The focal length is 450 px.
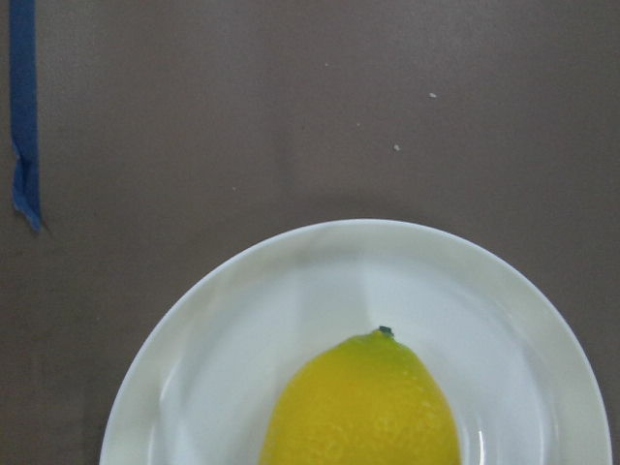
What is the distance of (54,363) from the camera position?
0.555ft

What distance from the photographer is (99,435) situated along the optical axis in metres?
0.17

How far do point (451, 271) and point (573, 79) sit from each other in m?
0.10

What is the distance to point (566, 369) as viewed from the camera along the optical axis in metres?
0.17

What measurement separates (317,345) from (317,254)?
36mm

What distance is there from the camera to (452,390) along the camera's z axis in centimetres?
17.9

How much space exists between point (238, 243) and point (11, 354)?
0.308 feet

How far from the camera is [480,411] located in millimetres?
178

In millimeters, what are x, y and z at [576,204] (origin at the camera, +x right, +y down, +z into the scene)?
(114, -13, 193)

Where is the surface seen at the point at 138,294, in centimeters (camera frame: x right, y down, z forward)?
(-6.6, 2.3, 17.4)

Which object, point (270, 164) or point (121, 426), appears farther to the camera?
point (270, 164)

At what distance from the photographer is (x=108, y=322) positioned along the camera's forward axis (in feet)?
0.56

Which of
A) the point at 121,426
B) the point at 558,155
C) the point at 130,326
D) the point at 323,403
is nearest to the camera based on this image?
the point at 323,403

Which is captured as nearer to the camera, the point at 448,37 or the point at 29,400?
the point at 29,400

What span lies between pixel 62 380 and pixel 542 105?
0.23m

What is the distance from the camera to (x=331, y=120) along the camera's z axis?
18.5 centimetres

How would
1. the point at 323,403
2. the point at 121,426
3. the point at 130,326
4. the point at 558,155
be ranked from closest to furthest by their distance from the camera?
the point at 323,403 → the point at 121,426 → the point at 130,326 → the point at 558,155

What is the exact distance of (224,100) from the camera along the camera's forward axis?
0.593ft

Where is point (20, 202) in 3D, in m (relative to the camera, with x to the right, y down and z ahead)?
(-0.110, -0.012, 0.171)

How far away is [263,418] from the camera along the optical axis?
170mm

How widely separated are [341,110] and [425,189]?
0.156 feet

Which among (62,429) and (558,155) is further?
(558,155)

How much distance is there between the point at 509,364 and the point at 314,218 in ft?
0.32
